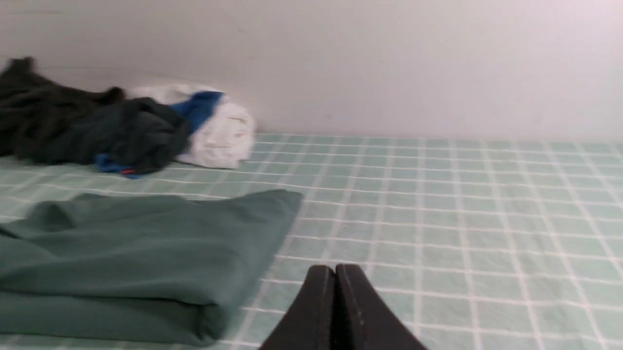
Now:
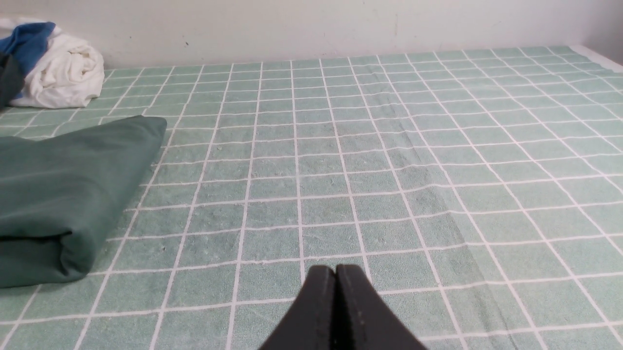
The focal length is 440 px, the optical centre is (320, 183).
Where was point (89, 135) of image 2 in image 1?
[238, 204]
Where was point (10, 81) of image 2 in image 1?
[178, 140]
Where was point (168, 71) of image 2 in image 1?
[306, 140]
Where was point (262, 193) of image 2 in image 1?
[381, 281]
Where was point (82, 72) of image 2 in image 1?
[237, 135]
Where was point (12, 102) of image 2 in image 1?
[177, 157]
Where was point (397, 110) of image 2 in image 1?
[529, 206]
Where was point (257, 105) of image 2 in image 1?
[384, 184]
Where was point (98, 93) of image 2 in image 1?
[247, 157]
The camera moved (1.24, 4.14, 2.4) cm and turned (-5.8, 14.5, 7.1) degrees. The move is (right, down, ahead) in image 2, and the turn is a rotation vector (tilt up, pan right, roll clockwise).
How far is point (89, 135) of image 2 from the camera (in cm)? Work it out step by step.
In image 1: (238, 204)
Lens distortion: small
With the camera's turn undone = (238, 204) rotated by (5.8, -14.5, -7.1) degrees = (115, 177)
Shift in y = 177 - 135 = 42 px
Pixels from centre = 177 - 183 = -6 px
Depth = (focal length * move down - pixels from centre * move ahead) / shift = (440 * 4.14 - (-6) * 2.4) / 42 = (1821.6 - (-14.4)) / 42 = 1836 / 42 = 43.7 cm
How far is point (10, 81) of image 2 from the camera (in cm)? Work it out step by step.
In image 1: (178, 140)
Lens distortion: small
With the camera's turn undone = (178, 140) rotated by (5.8, -14.5, -7.1) degrees = (30, 114)
Shift in y = 114 - 81 = 33 px
Pixels from centre = 114 - 183 = -69 px
Depth = (focal length * move down - pixels from centre * move ahead) / shift = (440 * 4.14 - (-69) * 2.4) / 33 = (1821.6 - (-165.6)) / 33 = 1987.2 / 33 = 60.2 cm
